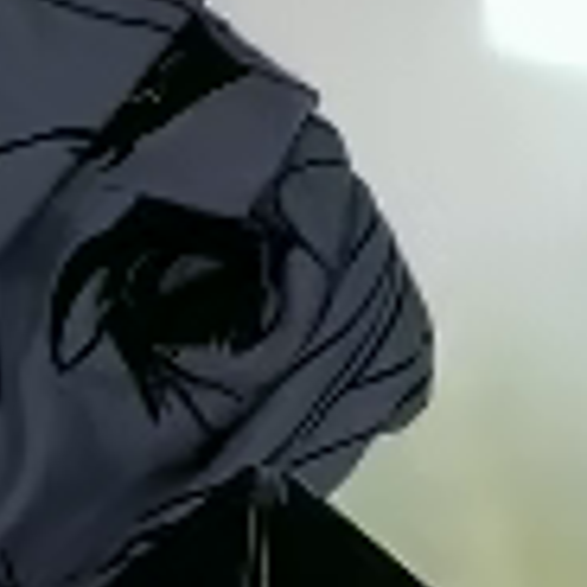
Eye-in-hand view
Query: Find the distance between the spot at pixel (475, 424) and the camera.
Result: Close to 41.0 cm.
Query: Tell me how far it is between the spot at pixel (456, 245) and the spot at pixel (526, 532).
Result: About 8.4 cm, straight-line.
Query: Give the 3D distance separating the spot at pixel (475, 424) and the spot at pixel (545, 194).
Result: 6.9 cm
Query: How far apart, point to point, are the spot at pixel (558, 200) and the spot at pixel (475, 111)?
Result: 3.6 cm or so.
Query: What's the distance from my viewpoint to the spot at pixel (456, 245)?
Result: 42.2 cm from the camera.
